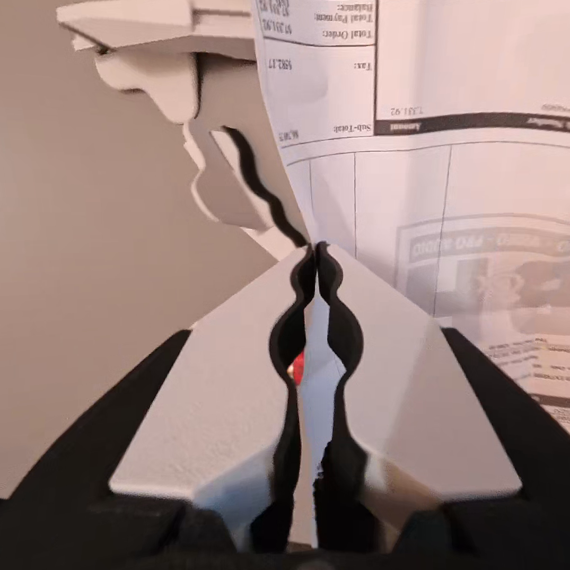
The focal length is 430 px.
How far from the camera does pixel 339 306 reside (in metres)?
0.102

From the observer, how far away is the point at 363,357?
0.283 ft

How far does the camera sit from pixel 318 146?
0.192 m

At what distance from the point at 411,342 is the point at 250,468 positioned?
4.3cm

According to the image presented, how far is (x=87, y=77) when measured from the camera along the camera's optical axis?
26.4 cm

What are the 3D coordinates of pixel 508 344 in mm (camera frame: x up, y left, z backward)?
(-31, -116, -210)

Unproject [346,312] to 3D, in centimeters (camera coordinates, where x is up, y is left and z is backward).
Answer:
(-0.7, -1.5, -10.0)

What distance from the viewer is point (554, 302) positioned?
20.0 cm

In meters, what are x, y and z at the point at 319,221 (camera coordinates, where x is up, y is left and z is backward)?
(0.028, -0.017, -0.195)

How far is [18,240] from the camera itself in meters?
0.316

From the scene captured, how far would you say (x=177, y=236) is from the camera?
269mm

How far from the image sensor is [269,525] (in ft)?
0.935

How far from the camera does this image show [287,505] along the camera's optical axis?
27.8 centimetres

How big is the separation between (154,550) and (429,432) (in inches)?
1.75
